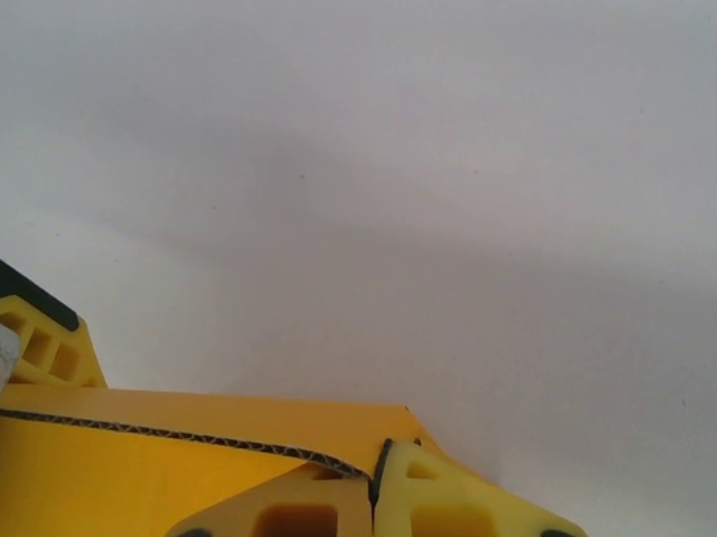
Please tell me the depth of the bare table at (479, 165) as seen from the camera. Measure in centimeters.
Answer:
25.3 centimeters
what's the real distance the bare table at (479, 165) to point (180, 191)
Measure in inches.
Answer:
7.3 inches
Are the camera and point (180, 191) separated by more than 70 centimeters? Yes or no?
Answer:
no
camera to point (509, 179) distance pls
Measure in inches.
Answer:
9.6 inches
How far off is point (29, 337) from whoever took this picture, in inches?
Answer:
6.6 inches
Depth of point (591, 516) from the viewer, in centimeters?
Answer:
17.8 centimeters
